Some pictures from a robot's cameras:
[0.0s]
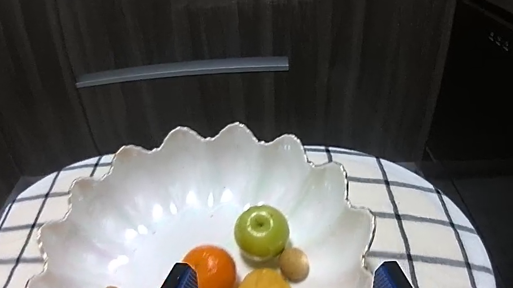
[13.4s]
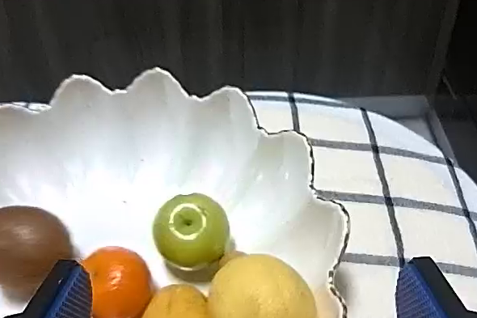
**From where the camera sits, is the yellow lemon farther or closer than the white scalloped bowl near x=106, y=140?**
Closer

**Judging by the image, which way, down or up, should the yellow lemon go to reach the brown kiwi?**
Up

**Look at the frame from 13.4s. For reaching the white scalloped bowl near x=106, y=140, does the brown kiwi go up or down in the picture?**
Up

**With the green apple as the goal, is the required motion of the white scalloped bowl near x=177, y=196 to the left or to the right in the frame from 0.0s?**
Right

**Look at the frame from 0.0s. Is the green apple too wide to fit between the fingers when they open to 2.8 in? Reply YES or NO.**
NO

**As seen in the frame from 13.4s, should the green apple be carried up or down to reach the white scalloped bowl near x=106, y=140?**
Up

